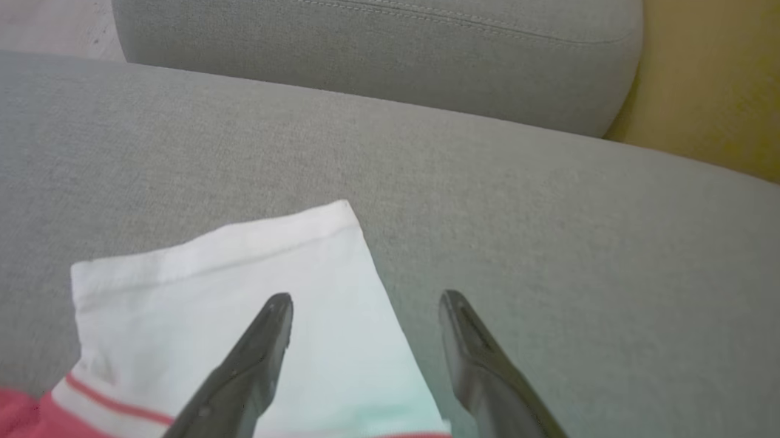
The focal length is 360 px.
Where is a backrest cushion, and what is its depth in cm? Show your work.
Position in the image: (372, 45)
Edges: (126, 57), (639, 57)
Apparent size = 639 - 126 = 513 px
Actual size ~ 54.1 cm
Distance = focal length * actual size / apparent size = 360 * 54.1 / 513 = 38.0 cm
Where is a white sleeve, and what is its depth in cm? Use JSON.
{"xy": [210, 289], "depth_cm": 17.3}
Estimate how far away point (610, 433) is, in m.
0.156
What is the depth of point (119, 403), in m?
0.144
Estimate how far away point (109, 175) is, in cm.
19.9
